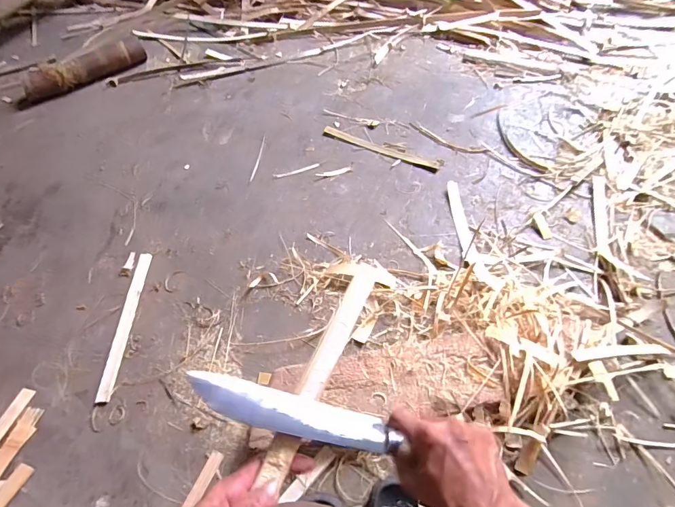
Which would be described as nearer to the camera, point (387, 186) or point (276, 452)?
point (276, 452)

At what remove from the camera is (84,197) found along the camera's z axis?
0.98m

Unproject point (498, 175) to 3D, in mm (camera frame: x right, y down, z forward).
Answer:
(372, -179, 945)

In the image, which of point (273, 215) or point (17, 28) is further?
point (17, 28)

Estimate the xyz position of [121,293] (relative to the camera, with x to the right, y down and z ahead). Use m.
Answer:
(-0.428, 0.081, 0.821)

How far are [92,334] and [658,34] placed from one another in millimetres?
1689

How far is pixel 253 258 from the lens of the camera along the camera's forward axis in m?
0.85

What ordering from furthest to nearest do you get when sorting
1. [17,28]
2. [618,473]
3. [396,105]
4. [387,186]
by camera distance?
[17,28], [396,105], [387,186], [618,473]

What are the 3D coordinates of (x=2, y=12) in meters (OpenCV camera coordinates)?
(-1.083, -0.777, 1.368)

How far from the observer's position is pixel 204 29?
1.38 meters

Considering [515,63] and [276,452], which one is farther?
[515,63]

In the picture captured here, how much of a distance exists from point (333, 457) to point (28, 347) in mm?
594

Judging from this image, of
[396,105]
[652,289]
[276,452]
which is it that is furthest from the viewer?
[396,105]

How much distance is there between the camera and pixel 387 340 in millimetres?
731

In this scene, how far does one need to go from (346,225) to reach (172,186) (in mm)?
432

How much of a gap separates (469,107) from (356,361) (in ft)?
2.53

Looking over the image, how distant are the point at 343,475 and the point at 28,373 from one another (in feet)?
1.90

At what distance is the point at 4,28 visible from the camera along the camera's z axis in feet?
4.61

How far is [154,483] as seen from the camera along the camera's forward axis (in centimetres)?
62.3

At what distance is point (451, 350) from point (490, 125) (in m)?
0.65

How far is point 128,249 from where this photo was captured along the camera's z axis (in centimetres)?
89.1

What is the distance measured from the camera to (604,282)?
0.76 m

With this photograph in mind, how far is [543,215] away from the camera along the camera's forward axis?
2.823ft
